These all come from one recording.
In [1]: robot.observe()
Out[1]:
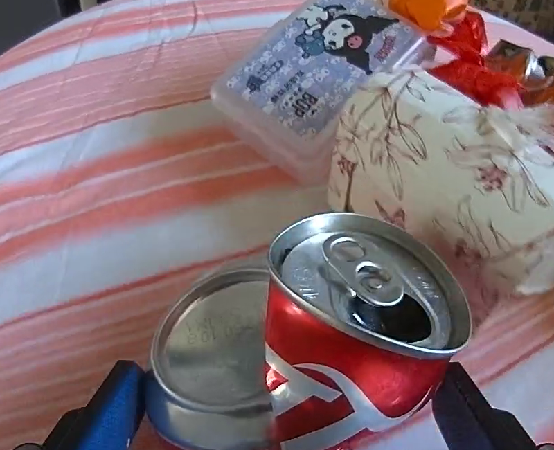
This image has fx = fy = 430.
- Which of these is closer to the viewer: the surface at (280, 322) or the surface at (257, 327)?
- The closer one is the surface at (280, 322).
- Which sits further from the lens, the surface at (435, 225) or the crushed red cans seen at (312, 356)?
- The surface at (435, 225) is deeper.
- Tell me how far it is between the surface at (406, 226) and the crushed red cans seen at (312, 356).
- 2.4 inches or so.
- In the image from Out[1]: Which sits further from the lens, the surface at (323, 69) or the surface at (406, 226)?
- It would be the surface at (323, 69).
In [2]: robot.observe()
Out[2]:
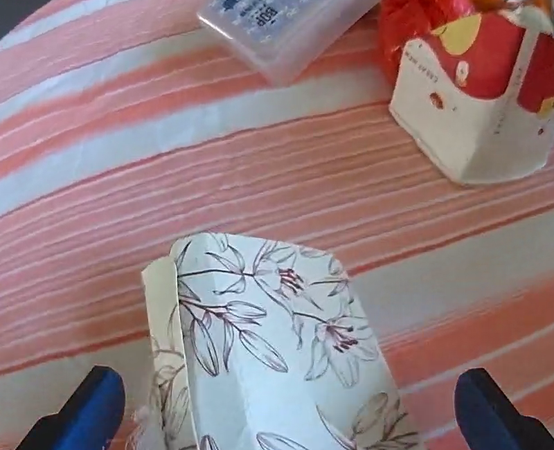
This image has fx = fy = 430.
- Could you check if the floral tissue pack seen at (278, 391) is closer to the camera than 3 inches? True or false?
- false
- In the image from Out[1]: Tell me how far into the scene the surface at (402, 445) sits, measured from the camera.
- Its depth is about 4.5 inches.
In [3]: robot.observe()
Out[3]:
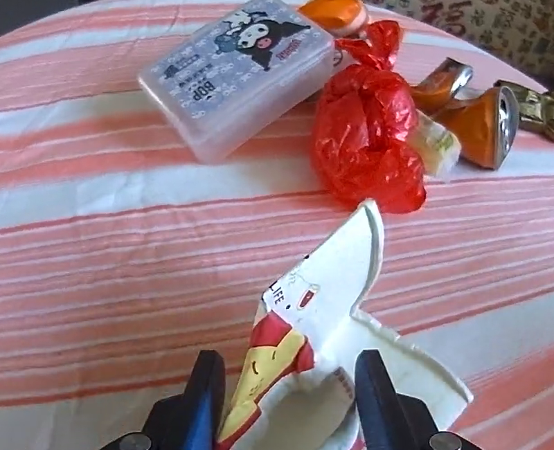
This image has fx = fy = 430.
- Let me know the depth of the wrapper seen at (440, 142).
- 8.2 inches from the camera.
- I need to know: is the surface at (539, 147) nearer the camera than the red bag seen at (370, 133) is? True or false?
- false
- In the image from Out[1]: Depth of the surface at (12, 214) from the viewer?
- Close to 6.5 inches.
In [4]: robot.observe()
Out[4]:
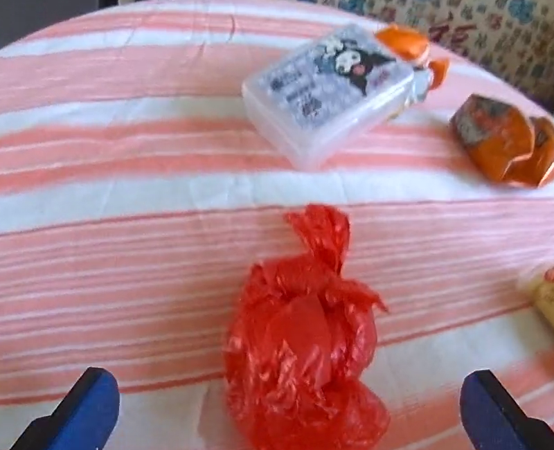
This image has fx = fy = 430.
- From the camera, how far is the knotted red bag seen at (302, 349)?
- Roughly 4.7 inches from the viewpoint.
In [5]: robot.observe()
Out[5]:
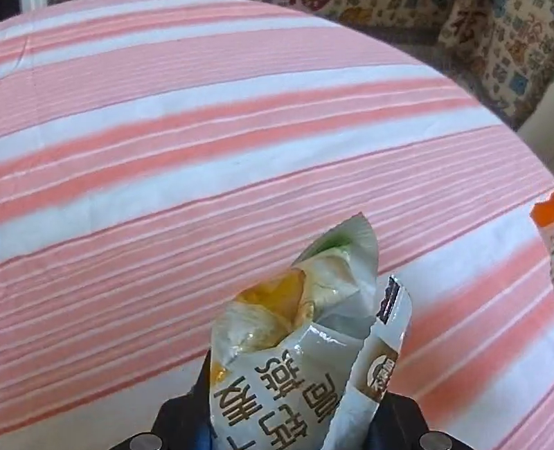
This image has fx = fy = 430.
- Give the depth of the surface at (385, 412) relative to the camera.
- The surface at (385, 412) sits about 3.4 inches away.
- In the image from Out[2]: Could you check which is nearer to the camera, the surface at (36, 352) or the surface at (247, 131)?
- The surface at (36, 352) is nearer the lens.
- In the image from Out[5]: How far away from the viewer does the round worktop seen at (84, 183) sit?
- Depth: 8.5 inches.
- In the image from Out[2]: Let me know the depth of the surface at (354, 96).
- 7.9 inches, roughly.
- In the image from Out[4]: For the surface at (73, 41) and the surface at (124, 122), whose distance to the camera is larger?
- Probably the surface at (73, 41).
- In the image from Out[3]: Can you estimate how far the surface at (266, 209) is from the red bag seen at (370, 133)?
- 2.3 inches or so.
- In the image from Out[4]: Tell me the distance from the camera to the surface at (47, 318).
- It's roughly 5.8 inches from the lens.
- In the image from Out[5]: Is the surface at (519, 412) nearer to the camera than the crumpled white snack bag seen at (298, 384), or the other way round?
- The closer one is the crumpled white snack bag seen at (298, 384).
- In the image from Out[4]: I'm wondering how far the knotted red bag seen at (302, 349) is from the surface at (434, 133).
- I get 9.5 inches.
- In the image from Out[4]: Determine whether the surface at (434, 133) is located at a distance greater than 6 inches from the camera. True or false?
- true
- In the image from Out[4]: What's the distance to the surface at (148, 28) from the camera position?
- I'd say 12.9 inches.
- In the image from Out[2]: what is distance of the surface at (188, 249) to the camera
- Approximately 4.5 inches.
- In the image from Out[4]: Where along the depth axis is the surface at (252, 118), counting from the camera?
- Somewhere near 9.6 inches.
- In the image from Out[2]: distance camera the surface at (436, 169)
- Looks like 6.8 inches.
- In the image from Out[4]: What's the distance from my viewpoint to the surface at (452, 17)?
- Roughly 31.2 inches.
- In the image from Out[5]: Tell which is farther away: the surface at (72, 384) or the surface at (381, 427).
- The farther one is the surface at (72, 384).
